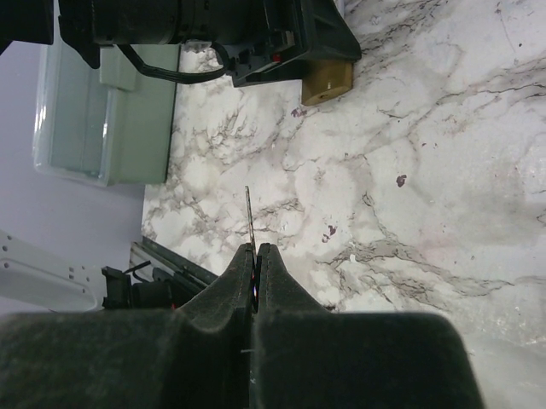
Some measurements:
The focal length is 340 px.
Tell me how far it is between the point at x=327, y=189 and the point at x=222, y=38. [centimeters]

About 15.4cm.

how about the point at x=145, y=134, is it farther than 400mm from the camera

Yep.

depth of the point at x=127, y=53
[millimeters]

About 224mm.

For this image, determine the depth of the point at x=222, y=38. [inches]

About 9.3in.

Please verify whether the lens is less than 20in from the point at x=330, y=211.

Yep.

